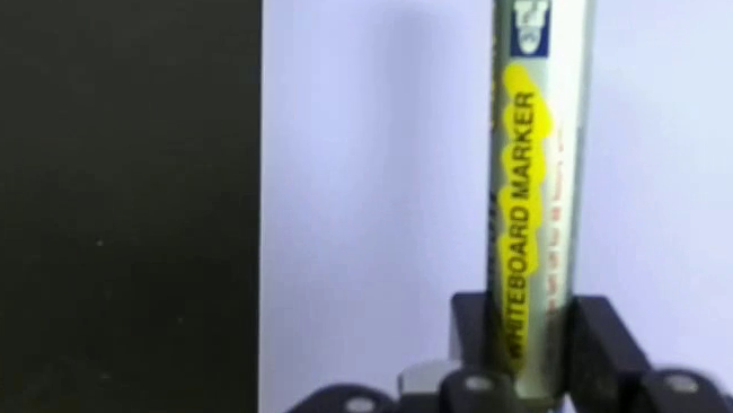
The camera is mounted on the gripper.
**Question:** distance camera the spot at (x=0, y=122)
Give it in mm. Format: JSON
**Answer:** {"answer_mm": 208}

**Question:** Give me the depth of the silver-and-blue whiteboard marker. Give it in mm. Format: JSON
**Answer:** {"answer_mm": 149}

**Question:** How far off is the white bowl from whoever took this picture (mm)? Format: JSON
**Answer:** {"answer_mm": null}

